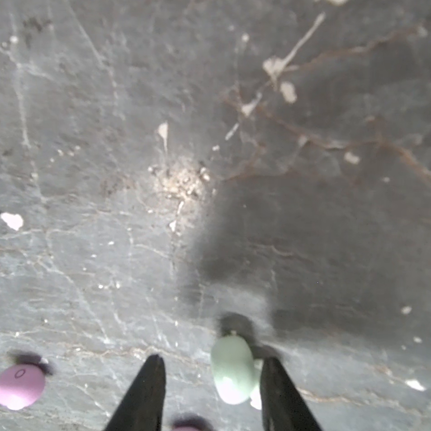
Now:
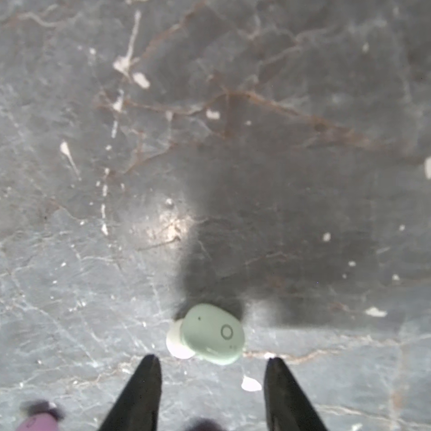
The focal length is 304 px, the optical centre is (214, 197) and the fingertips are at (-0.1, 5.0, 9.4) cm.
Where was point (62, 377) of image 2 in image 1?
[65, 341]
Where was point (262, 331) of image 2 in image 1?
[296, 366]
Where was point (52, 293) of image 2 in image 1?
[86, 265]
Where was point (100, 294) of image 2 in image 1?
[139, 283]
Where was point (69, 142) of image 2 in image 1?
[171, 126]
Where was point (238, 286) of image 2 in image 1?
[292, 322]
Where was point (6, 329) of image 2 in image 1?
[19, 281]
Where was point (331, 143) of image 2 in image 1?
out of view
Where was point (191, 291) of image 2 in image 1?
[241, 311]
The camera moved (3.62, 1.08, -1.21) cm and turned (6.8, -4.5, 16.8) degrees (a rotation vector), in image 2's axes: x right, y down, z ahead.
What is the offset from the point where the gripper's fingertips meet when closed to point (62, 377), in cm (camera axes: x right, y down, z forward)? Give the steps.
Same point in image 1: (65, 341)
Lens distortion: small
Without the rotation = (65, 341) rotated by (-6.8, 4.5, -16.8) degrees = (138, 419)
Parallax in x = 138 - 62 = 76 px
Pixels from centre = 138 - 214 = -76 px
Depth = (focal length * move right - pixels from centre * move ahead) / parallax = (304 * 3.62 - (-76) * (-1.21)) / 76 = (1100.48 - 91.96) / 76 = 1008.52 / 76 = 13.3 cm
Right of the camera ≈ -6.6 cm
Down from the camera ≈ 7.4 cm
From the fingertips = (right, down, depth) - fingertips = (-6.6, 7.4, 13.3) - (-0.1, 5.0, 9.4) = (-6.5, 2.4, 3.9) cm
Between the fingers? no
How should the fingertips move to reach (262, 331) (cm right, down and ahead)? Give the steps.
Same point in image 1: (296, 366)
Lens distortion: small
Without the rotation = (296, 366) rotated by (-6.8, 4.5, -16.8) degrees = (386, 384)
Parallax in x = 386 - 262 = 124 px
Pixels from centre = 386 - 214 = 172 px
Depth = (focal length * move right - pixels from centre * move ahead) / parallax = (304 * 3.62 - 172 * (-1.21)) / 124 = (1100.48 - (-208.12)) / 124 = 1308.6 / 124 = 10.6 cm
Right of the camera ≈ 1.7 cm
Down from the camera ≈ 4.4 cm
From the fingertips = (right, down, depth) - fingertips = (1.7, 4.4, 10.6) - (-0.1, 5.0, 9.4) = (1.8, -0.6, 1.2) cm
Between the fingers? maybe
